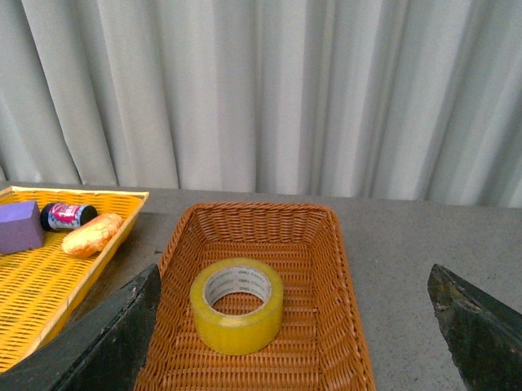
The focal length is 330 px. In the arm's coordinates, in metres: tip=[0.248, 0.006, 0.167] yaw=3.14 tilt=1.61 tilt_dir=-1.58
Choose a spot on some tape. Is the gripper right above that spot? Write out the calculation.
Tape: pixel (237, 305)
Going straight down, the gripper lands: below the picture
Gap right in the picture ≈ -0.046 m
Gap up in the picture ≈ 0.234 m
Picture right, in the arm's axes = (cos(yaw), sin(yaw)) = (cos(3.14), sin(3.14)) = (-1.000, 0.002)
Picture up, in the arm's axes = (-sin(yaw), cos(yaw)) = (-0.002, -1.000)
Move = gap right · picture right + gap up · picture up = -0.046 · (-1.000, 0.002) + 0.234 · (-0.002, -1.000) = (0.046, -0.234) m
Target = tip + move = (0.248, 0.006) + (0.046, -0.234) = (0.294, -0.228) m
Distance to move = √(0.046² + (-0.234)²) = 0.238 m
Lined up (within 0.02 m)? 0.238 ≥ 0.02, so no
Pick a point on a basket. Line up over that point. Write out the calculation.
Basket: pixel (334, 270)
Going straight down, the gripper lands: below the picture
Gap right in the picture ≈ 0.080 m
Gap up in the picture ≈ 0.249 m
Picture right, in the arm's axes = (cos(yaw), sin(yaw)) = (cos(3.14), sin(3.14)) = (-1.000, 0.002)
Picture up, in the arm's axes = (-sin(yaw), cos(yaw)) = (-0.002, -1.000)
Move = gap right · picture right + gap up · picture up = 0.080 · (-1.000, 0.002) + 0.249 · (-0.002, -1.000) = (-0.080, -0.249) m
Target = tip + move = (0.248, 0.006) + (-0.080, -0.249) = (0.168, -0.243) m
Distance to move = √((-0.080)² + (-0.249)²) = 0.262 m
Already lined up (within 0.02 m)? 0.262 ≥ 0.02, so no
